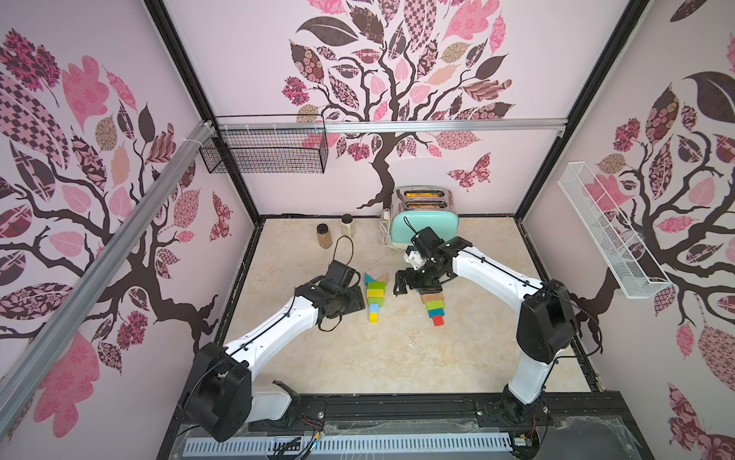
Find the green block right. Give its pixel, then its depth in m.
(430, 304), 0.960 m
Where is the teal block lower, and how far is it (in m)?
(433, 312), 0.943 m
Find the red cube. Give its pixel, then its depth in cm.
(438, 321), 92.7 cm
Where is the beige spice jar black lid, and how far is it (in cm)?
(348, 223), 109.6 cm
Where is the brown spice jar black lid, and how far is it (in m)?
(325, 242), 1.096 m
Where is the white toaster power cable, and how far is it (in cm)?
(386, 236), 108.1 cm
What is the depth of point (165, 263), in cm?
74.8
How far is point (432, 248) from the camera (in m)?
0.71
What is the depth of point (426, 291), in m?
0.79
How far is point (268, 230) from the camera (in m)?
1.21
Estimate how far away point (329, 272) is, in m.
0.67
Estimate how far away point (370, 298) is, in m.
0.97
